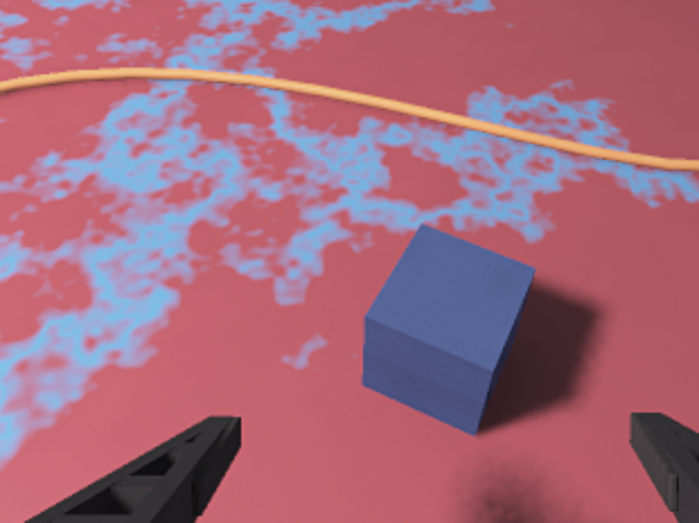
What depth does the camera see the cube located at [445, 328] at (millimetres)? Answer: Roughly 175 millimetres
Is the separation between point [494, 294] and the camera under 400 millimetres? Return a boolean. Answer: True
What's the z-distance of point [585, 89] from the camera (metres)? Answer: Roughly 0.286 metres
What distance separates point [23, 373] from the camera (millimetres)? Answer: Roughly 209 millimetres
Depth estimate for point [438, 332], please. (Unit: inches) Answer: Roughly 6.9 inches
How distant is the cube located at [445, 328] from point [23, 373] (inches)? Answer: Roughly 4.5 inches
